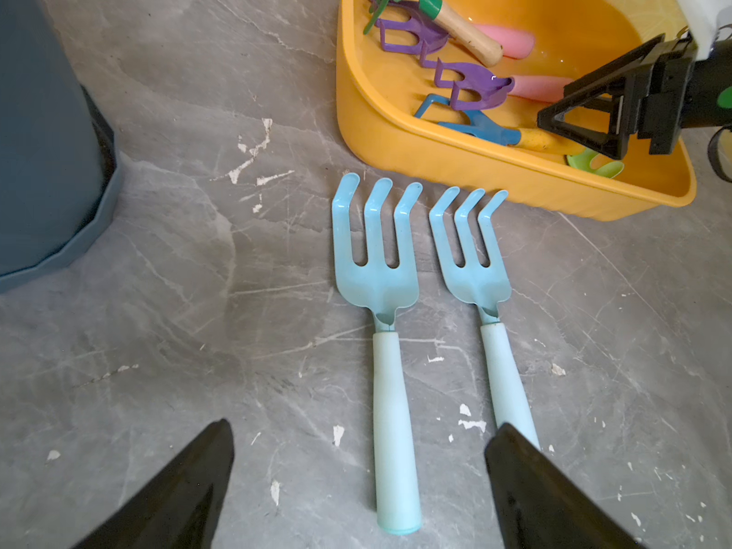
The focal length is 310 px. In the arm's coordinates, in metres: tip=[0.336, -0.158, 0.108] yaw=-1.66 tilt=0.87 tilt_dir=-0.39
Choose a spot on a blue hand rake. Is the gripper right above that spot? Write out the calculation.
Blue hand rake: pixel (375, 287)
Going straight down, the gripper lands at: (298, 413)
Error right in the picture ≈ 0.048 m
Error up in the picture ≈ 0.077 m
Picture right, in the arm's axes = (cos(yaw), sin(yaw)) = (cos(-1.66), sin(-1.66)) = (-0.089, -0.996)
Picture up, in the arm's axes = (-sin(yaw), cos(yaw)) = (0.996, -0.089)
Move = error right · picture right + error up · picture up = 0.048 · (-0.089, -0.996) + 0.077 · (0.996, -0.089) = (0.072, -0.055) m
New position = tip + move = (0.336, -0.158) + (0.072, -0.055) = (0.408, -0.213) m
Distance to move = √(0.072² + (-0.055)²) = 0.091 m
Lined up (within 0.02 m)? 0.091 ≥ 0.02, so no
